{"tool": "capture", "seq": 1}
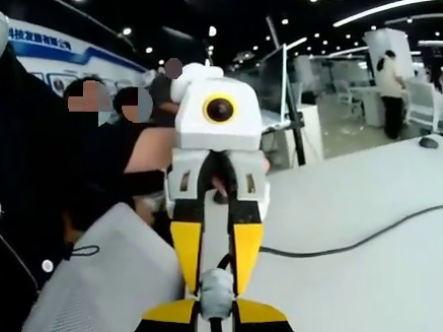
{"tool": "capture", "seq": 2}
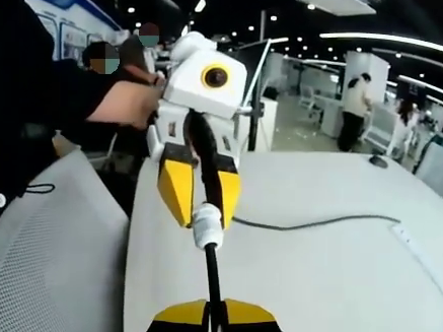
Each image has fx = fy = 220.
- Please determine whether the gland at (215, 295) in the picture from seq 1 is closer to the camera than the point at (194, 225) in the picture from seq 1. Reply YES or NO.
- YES
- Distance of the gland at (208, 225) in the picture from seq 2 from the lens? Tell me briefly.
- Around 13.3 cm.
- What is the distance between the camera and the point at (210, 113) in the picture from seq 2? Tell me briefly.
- I'd estimate 22.9 cm.
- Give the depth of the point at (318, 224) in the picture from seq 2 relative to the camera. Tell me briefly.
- The camera is 40.2 cm from the point at (318, 224) in the picture from seq 2.
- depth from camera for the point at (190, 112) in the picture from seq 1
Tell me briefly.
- The depth is 17.6 cm.
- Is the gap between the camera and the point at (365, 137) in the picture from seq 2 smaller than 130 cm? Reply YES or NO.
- NO
